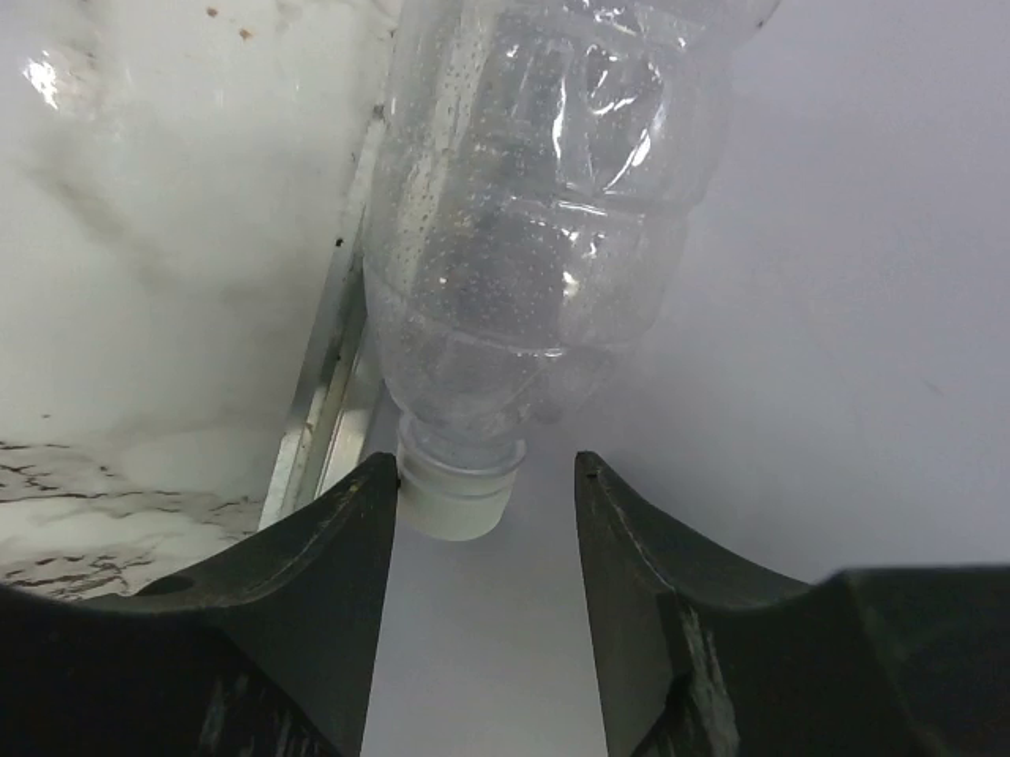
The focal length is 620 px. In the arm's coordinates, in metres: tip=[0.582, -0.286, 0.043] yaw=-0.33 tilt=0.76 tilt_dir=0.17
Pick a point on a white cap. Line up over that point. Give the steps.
White cap: pixel (450, 503)
Spot straight below the gripper: (483, 463)
Error right in the image ≈ -0.014 m
Error up in the image ≈ 0.000 m
Image right, in the arm's axes = (cos(yaw), sin(yaw)) = (cos(-0.33), sin(-0.33)) = (0.946, -0.324)
Image up, in the arm's axes = (-sin(yaw), cos(yaw)) = (0.324, 0.946)
Move = error right × image right + error up × image up = -0.014 × (0.946, -0.324) + 0.000 × (0.324, 0.946) = (-0.013, 0.005) m
New position = tip + move = (0.582, -0.286) + (-0.013, 0.005) = (0.569, -0.281) m
Length of the move = √((-0.013)² + 0.005²) = 0.014 m
Lined up to begin with (within 0.02 m)? 0.014 < 0.02, so yes
